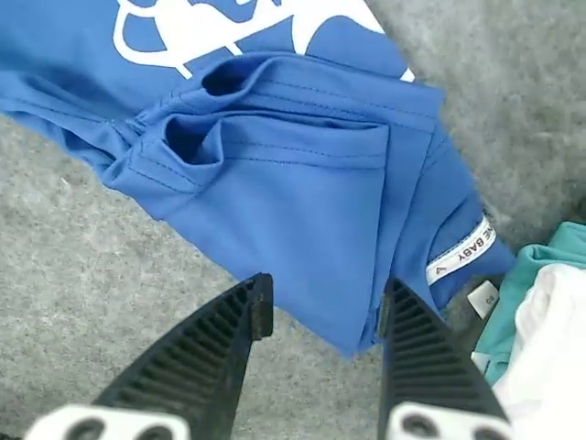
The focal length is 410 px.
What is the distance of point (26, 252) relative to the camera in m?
0.20

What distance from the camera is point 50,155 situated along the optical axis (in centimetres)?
18.4

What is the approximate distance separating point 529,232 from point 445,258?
2.14 inches

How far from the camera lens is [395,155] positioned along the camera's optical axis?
17.2 cm

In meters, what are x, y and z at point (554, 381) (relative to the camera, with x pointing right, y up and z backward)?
(0.094, -0.060, -0.153)

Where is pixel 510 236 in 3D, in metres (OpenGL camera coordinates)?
(0.102, -0.008, -0.202)

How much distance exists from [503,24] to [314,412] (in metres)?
0.21

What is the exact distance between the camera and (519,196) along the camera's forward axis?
0.20 m

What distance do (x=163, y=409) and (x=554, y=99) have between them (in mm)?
194

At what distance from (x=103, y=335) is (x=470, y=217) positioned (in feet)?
0.61

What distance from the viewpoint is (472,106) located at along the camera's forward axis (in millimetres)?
182

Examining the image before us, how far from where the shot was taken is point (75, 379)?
222mm

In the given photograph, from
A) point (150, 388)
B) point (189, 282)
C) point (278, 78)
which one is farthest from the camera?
point (189, 282)

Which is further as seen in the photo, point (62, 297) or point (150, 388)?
point (62, 297)

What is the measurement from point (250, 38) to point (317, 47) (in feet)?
0.09

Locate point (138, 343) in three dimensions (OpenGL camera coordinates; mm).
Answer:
(-84, -64, -215)

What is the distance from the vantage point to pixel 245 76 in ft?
0.54

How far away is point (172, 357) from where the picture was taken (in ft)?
0.30

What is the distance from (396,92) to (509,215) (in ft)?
0.28

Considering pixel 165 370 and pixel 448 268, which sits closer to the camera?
pixel 165 370

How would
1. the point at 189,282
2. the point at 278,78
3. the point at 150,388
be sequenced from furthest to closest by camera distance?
1. the point at 189,282
2. the point at 278,78
3. the point at 150,388

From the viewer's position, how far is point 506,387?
6.60 inches

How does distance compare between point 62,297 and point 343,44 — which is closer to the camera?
point 343,44
